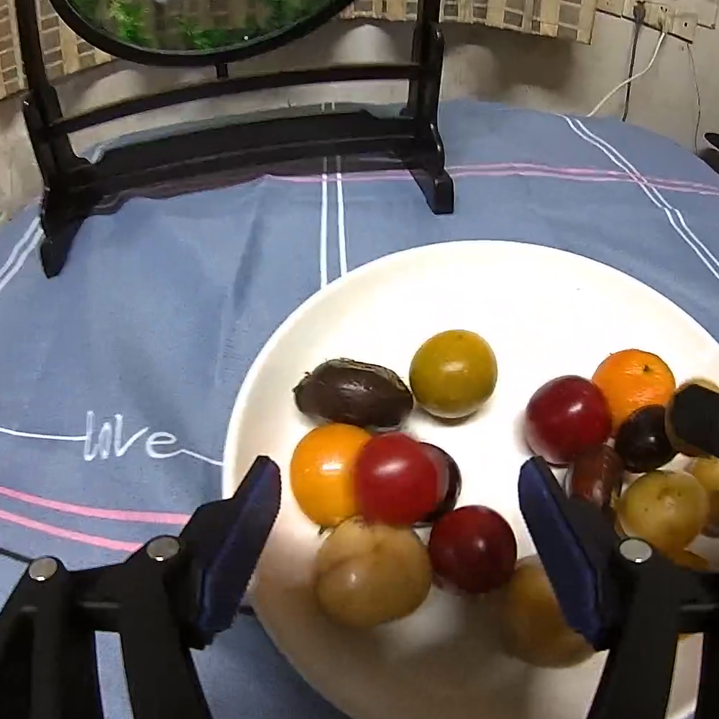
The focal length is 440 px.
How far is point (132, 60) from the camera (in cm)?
24.9
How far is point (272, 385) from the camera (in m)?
0.182
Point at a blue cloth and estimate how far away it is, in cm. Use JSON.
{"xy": [111, 338], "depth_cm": 22.5}
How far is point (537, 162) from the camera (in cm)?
39.9
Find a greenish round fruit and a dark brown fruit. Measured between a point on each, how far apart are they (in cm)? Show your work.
Greenish round fruit: pixel (454, 374), depth ≈ 17.9 cm
Dark brown fruit: pixel (353, 392), depth ≈ 16.9 cm
Gap in the image plane ≈ 4.0 cm
Depth gap = 17.9 - 16.9 = 1.0 cm
Total distance = √(gap in the image plane² + depth gap²) = √(4.0² + 1.0²) = 4.1 cm
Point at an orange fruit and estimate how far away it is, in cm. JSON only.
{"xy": [323, 471], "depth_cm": 15.0}
